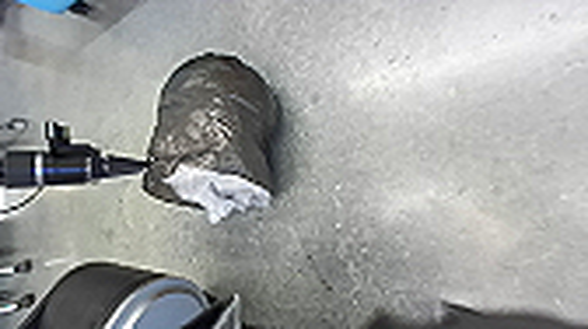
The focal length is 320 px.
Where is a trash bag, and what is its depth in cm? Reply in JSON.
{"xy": [211, 113], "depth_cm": 57.4}
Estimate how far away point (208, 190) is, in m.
0.67
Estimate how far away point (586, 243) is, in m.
0.43
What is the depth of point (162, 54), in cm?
104.4
